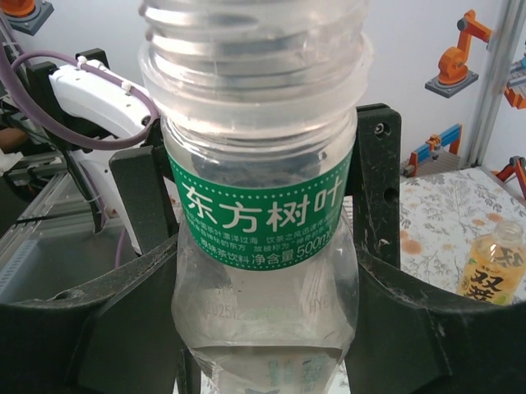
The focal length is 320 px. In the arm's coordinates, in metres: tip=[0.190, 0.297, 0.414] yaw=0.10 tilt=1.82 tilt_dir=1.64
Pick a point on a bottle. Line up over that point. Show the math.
Bottle: pixel (256, 84)
Spot straight below the gripper: below the image
Error right in the image ≈ 0.010 m
Error up in the image ≈ -0.046 m (measured in the arm's xy plane; from this camera angle, the point appears above the landing spot)
Image right, in the arm's axes = (cos(yaw), sin(yaw)) = (cos(0.10), sin(0.10)) = (0.995, 0.100)
Image up, in the arm's axes = (-sin(yaw), cos(yaw)) = (-0.100, 0.995)
Move = error right × image right + error up × image up = 0.010 × (0.995, 0.100) + (-0.046) × (-0.100, 0.995) = (0.015, -0.045) m
New position = tip + move = (0.190, 0.297) + (0.015, -0.045) = (0.205, 0.252) m
Distance to move = √(0.015² + (-0.045)²) = 0.047 m
Lined up already (within 0.02 m)? 0.047 ≥ 0.02, so no
